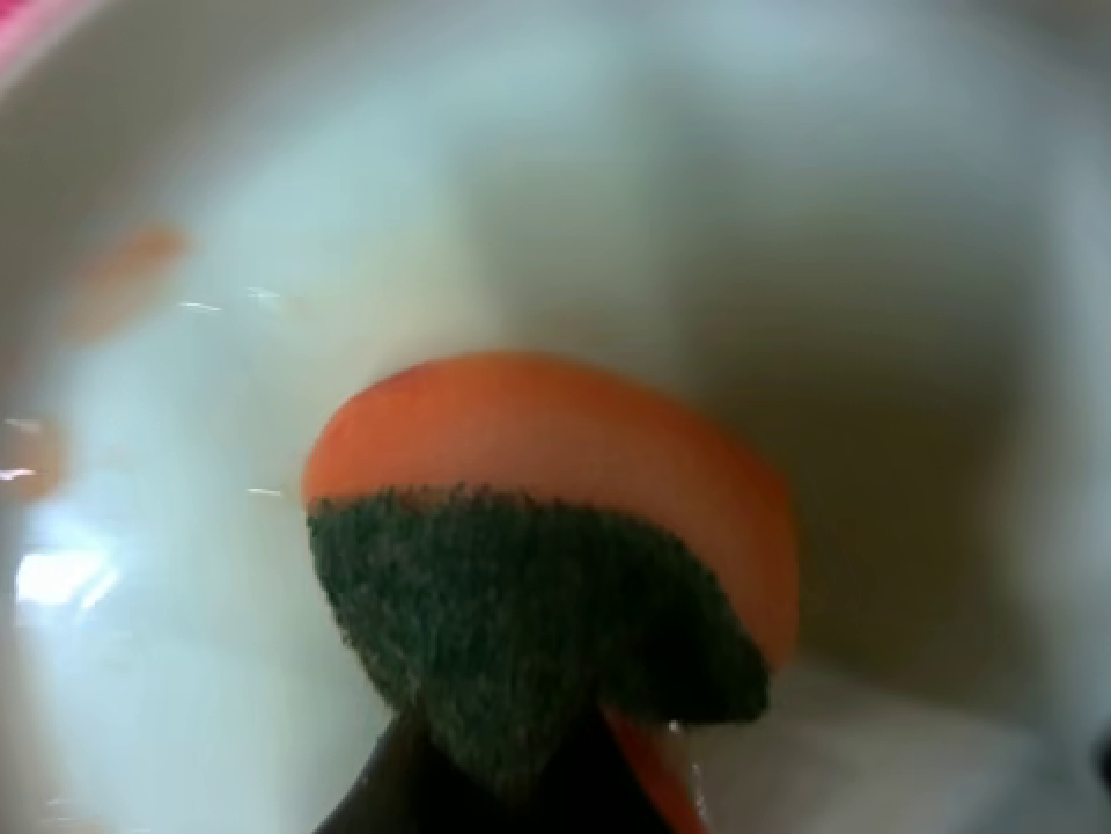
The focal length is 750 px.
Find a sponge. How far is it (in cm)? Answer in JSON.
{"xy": [552, 522], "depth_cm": 8.1}
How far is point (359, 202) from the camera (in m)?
0.08
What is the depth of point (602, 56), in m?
0.08
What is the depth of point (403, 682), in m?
0.08
